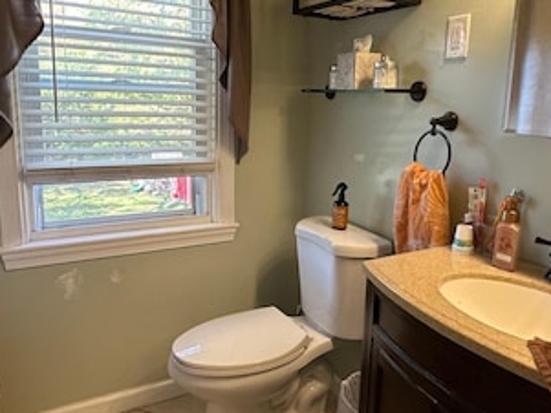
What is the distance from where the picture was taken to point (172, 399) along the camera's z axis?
85.5 inches

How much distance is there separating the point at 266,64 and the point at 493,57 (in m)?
1.02

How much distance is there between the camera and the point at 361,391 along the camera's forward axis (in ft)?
4.17

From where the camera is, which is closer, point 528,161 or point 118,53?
point 528,161

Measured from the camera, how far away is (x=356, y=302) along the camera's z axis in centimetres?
164

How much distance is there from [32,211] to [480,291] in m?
1.59

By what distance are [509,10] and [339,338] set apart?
4.30 ft

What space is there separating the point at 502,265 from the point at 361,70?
83 centimetres

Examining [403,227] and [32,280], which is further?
[32,280]

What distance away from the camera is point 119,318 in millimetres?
2000

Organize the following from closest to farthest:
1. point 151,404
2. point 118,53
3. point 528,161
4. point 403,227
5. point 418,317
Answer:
point 418,317 → point 528,161 → point 403,227 → point 118,53 → point 151,404

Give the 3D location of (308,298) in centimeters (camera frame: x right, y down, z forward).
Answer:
(14, 36, 182)

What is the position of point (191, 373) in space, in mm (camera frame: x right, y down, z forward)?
(-270, 549, 1555)

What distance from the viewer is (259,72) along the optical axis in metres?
2.02

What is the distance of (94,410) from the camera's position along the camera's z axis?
2.02 m

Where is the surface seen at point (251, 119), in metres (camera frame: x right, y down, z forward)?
(-0.10, -0.40, 2.05)

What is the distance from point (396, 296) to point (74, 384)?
1538mm

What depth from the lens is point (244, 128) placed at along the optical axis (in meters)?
1.95

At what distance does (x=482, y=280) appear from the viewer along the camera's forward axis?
117cm

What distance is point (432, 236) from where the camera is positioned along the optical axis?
4.65 ft

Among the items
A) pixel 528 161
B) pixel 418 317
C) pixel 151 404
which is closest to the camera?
pixel 418 317

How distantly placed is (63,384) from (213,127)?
1.23 metres

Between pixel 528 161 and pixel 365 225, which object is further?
pixel 365 225
